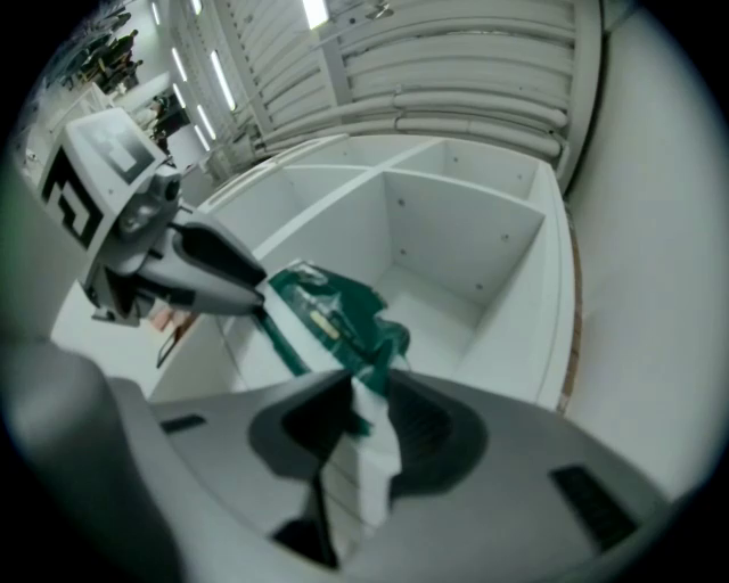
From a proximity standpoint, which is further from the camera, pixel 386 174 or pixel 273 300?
pixel 386 174

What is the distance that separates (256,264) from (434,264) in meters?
0.321

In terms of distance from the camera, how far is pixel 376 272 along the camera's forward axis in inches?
16.09

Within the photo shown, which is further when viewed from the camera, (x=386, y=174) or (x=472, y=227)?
(x=386, y=174)

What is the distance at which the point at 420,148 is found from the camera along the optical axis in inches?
12.47

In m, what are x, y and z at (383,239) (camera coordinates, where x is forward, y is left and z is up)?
(0.366, -0.033, 0.104)

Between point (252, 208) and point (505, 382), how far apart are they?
0.665 metres

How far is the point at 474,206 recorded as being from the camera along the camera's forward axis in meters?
0.207

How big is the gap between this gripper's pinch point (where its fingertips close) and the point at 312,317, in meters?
0.055

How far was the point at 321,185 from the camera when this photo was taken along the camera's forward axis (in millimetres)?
399

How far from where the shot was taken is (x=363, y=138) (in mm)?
521

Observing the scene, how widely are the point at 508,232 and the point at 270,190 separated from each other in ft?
2.046

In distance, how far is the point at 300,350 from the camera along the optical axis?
0.119 metres

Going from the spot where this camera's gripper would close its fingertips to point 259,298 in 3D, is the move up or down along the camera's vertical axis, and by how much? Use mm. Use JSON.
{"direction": "up", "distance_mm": 43}

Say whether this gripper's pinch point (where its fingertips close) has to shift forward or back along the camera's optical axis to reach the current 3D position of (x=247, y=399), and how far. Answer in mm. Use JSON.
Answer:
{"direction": "back", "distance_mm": 50}

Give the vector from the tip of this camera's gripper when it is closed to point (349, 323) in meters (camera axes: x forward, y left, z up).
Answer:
(0.023, 0.008, 0.025)

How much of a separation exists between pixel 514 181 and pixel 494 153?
88 mm

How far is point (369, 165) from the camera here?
0.600 meters

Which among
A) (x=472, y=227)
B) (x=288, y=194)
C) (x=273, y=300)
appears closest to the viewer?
(x=273, y=300)

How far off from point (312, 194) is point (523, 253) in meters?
0.517

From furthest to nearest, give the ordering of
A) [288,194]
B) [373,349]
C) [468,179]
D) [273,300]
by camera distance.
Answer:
[288,194] → [468,179] → [273,300] → [373,349]

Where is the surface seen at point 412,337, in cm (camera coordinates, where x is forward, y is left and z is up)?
(33.2, -9.0, -10.1)

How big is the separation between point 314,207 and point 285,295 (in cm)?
14.2

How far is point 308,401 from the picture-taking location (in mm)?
66

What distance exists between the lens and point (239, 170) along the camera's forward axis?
262.9 cm

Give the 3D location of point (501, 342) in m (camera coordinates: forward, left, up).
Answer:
(0.151, -0.142, -0.058)

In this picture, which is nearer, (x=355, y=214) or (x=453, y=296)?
(x=355, y=214)
